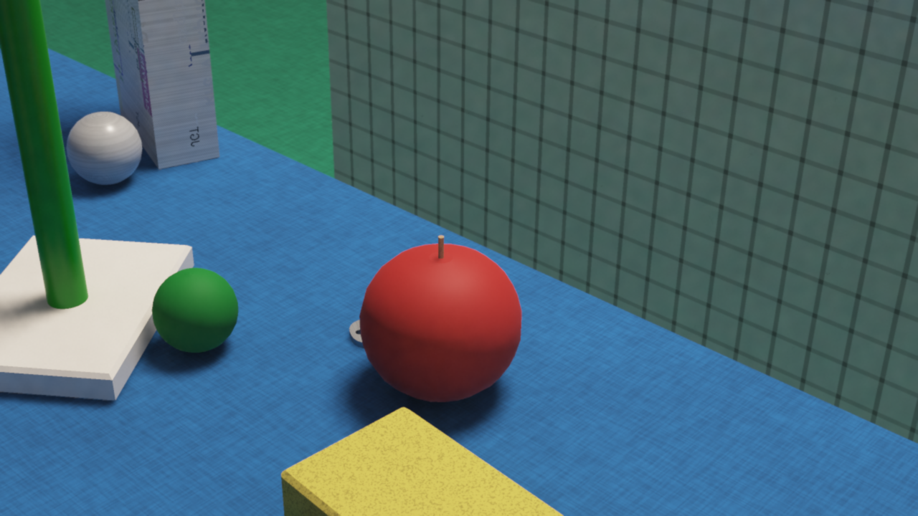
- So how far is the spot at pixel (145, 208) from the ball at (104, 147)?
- 42 millimetres
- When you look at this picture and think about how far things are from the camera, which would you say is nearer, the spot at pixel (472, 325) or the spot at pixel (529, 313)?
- the spot at pixel (472, 325)
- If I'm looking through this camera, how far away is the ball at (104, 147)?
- 718 millimetres
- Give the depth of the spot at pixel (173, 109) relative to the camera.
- 749 millimetres
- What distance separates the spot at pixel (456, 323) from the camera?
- 524 millimetres
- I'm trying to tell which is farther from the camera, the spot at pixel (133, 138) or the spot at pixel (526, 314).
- the spot at pixel (133, 138)
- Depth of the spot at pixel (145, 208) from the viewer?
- 719 millimetres
